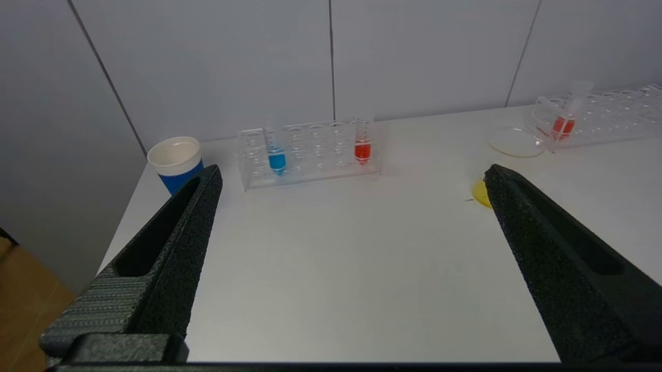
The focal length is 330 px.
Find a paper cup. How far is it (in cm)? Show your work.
Position in the image: (173, 155)
Endpoints: (158, 174), (199, 146)
Apparent span = √((199 - 158)² + (174 - 146)²) = 50 px
Real span ≈ 7.6 cm
Depth = focal length · real span / apparent span = 330 · 7.6 / 50 = 50.2 cm
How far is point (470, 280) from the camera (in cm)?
41.8
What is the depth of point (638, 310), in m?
0.06
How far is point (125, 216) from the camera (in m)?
0.54
